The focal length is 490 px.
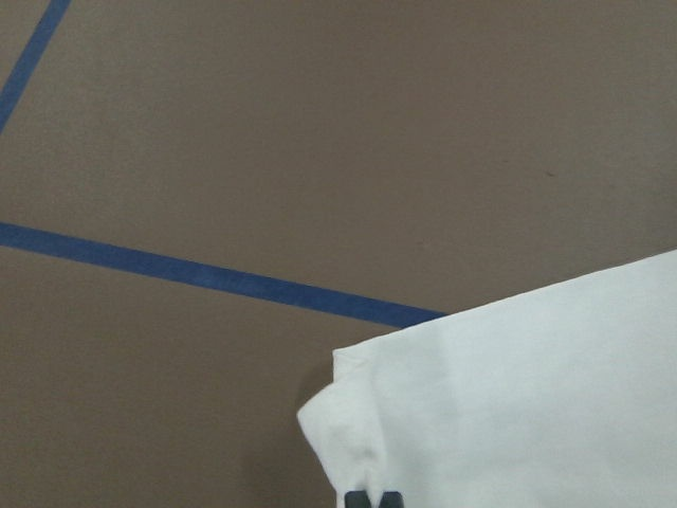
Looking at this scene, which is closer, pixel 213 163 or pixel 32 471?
pixel 32 471

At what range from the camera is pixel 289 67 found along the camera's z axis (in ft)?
0.797

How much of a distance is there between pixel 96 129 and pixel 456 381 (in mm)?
195

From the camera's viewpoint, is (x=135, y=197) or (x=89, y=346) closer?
(x=89, y=346)

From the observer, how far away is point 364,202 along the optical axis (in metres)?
0.219

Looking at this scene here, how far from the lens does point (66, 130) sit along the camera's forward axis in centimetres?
22.8

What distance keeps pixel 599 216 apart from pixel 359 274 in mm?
112

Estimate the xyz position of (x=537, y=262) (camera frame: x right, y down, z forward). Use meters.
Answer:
(0.085, 0.003, 0.212)

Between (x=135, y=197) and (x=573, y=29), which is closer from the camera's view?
(x=135, y=197)

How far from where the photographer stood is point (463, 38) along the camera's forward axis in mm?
252

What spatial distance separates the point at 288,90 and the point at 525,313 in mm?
150

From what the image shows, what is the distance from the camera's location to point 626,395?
193 mm

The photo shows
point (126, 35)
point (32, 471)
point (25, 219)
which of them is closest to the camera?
point (32, 471)

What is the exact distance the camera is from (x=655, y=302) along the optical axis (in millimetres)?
207

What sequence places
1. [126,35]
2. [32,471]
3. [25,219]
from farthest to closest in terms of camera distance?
[126,35]
[25,219]
[32,471]

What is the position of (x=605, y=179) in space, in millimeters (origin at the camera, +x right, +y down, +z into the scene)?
(123, -36, 226)

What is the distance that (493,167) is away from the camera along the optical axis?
0.227 m

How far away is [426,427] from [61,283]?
0.158m

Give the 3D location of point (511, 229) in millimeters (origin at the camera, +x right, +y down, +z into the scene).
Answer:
(76, -12, 217)

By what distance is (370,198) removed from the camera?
0.220 meters

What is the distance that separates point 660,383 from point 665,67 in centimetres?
16.2

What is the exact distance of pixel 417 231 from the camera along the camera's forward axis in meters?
0.215
